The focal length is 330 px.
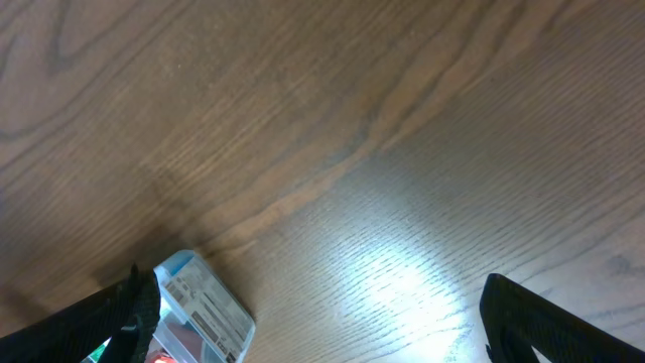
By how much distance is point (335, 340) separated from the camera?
32.1 cm

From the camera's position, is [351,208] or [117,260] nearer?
[351,208]

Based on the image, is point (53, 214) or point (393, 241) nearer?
point (393, 241)

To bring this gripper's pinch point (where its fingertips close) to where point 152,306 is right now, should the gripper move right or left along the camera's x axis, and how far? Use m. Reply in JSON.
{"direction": "left", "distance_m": 0.047}

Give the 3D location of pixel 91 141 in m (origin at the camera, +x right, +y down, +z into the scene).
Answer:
(-0.218, -0.037, 0.310)

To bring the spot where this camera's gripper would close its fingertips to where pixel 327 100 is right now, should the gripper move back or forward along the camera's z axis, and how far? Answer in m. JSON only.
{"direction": "forward", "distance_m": 0.172}

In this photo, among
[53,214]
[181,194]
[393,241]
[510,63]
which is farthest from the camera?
[53,214]

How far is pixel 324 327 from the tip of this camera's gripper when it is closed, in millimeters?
250

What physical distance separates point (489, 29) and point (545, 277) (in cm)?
20.7

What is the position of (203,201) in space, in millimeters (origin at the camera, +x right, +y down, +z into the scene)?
(-109, 20, 307)

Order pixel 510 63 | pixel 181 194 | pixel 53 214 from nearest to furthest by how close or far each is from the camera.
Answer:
pixel 510 63 < pixel 181 194 < pixel 53 214

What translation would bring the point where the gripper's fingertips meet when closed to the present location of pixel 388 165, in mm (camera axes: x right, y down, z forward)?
(57, -47, 177)

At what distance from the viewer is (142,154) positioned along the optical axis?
0.305m

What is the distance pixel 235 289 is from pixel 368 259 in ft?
0.448

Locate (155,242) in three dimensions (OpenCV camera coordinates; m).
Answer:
(-0.164, 0.062, 0.326)

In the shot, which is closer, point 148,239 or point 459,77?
point 459,77

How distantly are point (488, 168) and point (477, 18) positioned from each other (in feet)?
0.371

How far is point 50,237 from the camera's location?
1.133 ft

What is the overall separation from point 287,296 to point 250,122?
0.169m

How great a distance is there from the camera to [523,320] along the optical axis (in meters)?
0.077

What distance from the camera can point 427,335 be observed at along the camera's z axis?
0.998 feet

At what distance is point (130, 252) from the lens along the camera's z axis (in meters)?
0.334

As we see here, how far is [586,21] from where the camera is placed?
227 mm

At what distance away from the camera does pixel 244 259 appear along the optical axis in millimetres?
315

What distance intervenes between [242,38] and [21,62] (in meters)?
0.216

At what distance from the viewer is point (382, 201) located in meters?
0.280

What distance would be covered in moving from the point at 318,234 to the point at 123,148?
0.658 feet
